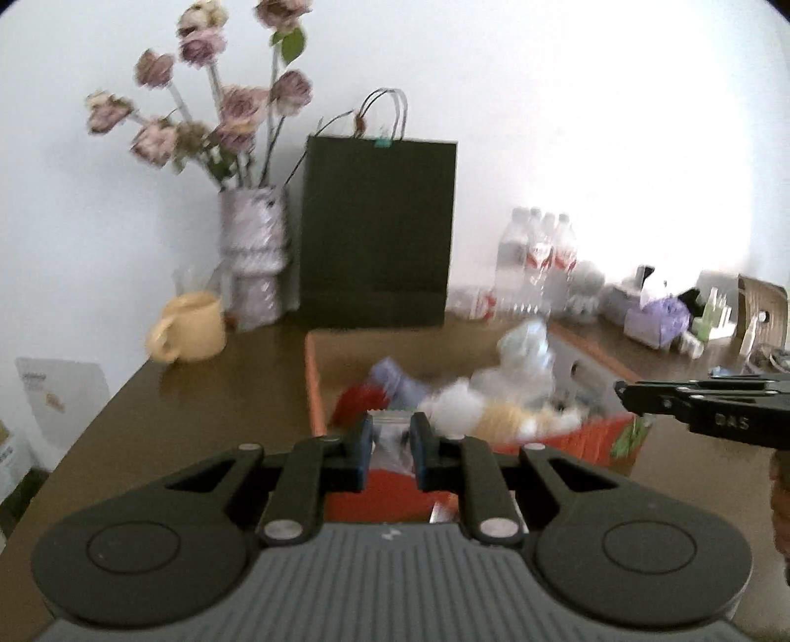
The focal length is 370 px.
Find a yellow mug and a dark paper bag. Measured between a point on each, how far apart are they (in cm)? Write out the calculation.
Yellow mug: pixel (190, 328), depth ≈ 47.1 cm
Dark paper bag: pixel (376, 210), depth ≈ 58.4 cm
Difference in the image plane ≈ 32.7 cm
Depth difference = 58.4 − 47.1 = 11.3 cm
Straight-line distance = √(difference in the image plane² + depth difference²) = √(32.7² + 11.3²) = 34.6 cm
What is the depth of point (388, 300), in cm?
63.3
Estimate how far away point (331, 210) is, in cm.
57.2
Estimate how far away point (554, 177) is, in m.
0.69
